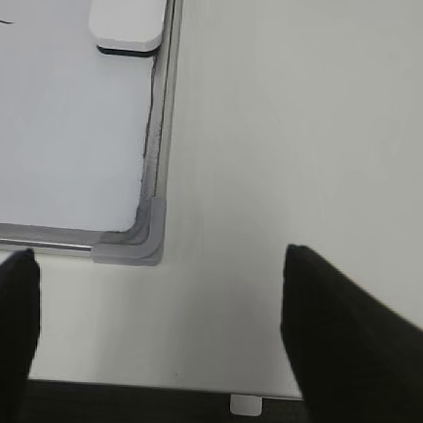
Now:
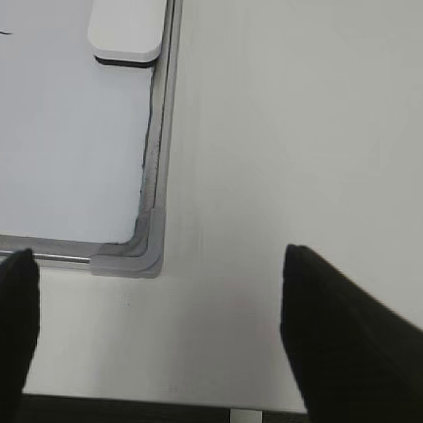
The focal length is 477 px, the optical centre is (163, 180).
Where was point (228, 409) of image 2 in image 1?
[228, 395]
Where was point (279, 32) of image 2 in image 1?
[282, 19]
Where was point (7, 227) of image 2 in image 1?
[10, 216]
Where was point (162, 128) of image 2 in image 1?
[163, 117]
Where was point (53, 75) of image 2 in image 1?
[54, 65]
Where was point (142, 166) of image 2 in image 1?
[143, 155]
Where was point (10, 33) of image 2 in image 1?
[12, 23]
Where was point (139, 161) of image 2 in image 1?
[141, 150]
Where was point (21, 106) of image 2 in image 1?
[24, 96]
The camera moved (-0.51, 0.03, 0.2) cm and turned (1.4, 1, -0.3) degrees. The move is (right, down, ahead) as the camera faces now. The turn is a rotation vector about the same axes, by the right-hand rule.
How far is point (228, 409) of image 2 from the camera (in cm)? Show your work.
In image 1: (228, 395)
Lens distortion: small
Corrected for the turn = (228, 395) rotated by (-1.4, -1, 0.3) degrees = (219, 409)
Shift in x = 219 − 228 = -9 px, too small to triangulate
Depth by eye ≈ 29.2 cm
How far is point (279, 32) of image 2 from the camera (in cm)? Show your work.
In image 1: (282, 19)
Lens distortion: small
Corrected for the turn = (282, 19) rotated by (-1.4, -1, 0.3) degrees = (273, 33)
Shift in x = 273 − 279 = -6 px, too small to triangulate
Depth by eye ≈ 43.8 cm
